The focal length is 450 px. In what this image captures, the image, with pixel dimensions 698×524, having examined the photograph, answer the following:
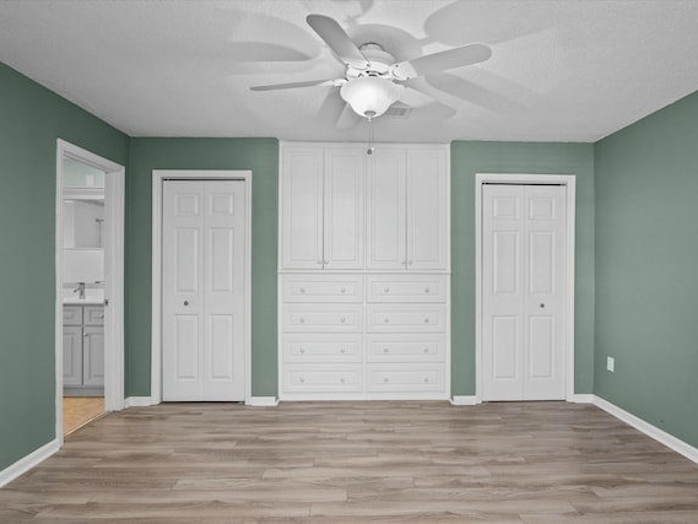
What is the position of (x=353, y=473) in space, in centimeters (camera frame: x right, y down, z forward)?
(3, 133, 281)

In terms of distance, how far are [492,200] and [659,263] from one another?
1.47 meters

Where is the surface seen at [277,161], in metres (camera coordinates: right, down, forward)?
(-0.67, -0.94, 4.21)

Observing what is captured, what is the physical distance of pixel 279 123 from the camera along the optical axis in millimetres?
3743

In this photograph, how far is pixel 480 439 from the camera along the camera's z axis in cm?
332

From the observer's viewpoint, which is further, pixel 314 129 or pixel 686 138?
pixel 314 129

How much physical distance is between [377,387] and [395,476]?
1.51 metres

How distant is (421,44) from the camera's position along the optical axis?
7.75 feet

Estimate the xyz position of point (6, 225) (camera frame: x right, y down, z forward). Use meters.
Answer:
(-2.03, -0.22, 2.71)

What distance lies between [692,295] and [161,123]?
4.25 m

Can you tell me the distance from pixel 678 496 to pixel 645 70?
2.50 m

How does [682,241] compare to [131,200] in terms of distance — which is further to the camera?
[131,200]

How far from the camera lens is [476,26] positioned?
7.16ft

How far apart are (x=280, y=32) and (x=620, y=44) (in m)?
1.80

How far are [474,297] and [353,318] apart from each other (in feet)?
3.81

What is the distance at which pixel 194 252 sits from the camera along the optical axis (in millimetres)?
4216

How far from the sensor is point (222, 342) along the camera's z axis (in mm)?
4216

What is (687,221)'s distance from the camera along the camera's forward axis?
10.0ft

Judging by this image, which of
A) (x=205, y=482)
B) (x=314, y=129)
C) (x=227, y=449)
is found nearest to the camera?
(x=205, y=482)

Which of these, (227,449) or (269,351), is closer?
(227,449)

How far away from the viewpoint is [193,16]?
7.08 feet

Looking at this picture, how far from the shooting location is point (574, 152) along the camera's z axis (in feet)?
13.9

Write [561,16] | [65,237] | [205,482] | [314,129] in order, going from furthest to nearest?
[65,237]
[314,129]
[205,482]
[561,16]
